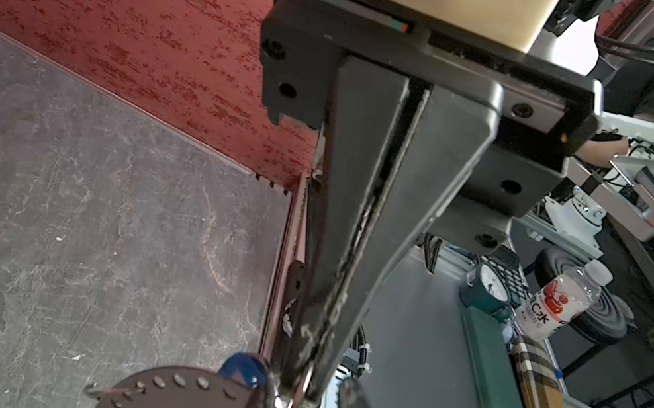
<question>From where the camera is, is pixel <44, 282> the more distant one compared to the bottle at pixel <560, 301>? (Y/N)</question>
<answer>N</answer>
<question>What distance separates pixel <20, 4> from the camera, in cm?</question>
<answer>71.3</answer>
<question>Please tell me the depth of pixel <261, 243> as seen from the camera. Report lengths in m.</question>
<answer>0.702</answer>
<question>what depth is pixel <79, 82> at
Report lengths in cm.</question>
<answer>70.3</answer>
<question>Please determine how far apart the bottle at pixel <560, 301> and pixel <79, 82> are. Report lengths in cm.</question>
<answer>89.7</answer>
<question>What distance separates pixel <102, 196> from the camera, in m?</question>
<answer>0.597</answer>
